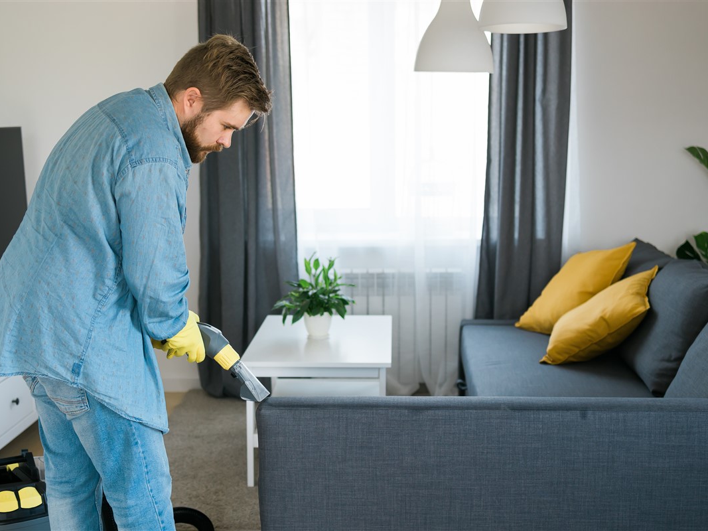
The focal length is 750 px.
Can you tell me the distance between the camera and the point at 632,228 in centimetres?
355

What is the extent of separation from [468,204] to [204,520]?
1913 mm

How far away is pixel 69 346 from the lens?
1.51 m

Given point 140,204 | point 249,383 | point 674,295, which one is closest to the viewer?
point 140,204

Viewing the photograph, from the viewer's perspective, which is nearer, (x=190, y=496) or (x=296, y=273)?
(x=190, y=496)

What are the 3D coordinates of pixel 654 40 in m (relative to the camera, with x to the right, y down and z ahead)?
(1.36, -1.02, 3.40)

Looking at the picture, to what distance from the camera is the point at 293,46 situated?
3.44 m

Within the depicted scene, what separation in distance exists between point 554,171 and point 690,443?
5.98ft

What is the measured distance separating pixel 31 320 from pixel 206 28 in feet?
7.29

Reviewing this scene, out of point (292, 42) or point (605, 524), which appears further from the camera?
point (292, 42)

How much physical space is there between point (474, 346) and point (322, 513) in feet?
4.54

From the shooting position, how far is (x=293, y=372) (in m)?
2.73

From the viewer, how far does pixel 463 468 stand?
1.82 m

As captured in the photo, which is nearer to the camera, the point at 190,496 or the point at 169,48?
the point at 190,496

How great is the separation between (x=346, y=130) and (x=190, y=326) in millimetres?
2010

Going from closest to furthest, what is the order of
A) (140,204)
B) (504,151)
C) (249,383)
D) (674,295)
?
(140,204), (249,383), (674,295), (504,151)

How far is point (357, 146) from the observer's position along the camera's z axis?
11.6 ft

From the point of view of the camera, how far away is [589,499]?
183 cm

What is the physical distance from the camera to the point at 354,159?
11.7 ft

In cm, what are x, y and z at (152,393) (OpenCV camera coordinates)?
(-44, 28, 163)

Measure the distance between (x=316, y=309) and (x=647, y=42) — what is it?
195cm

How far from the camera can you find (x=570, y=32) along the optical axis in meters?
3.29

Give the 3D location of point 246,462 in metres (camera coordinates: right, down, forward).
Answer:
(-0.43, 0.78, 2.96)
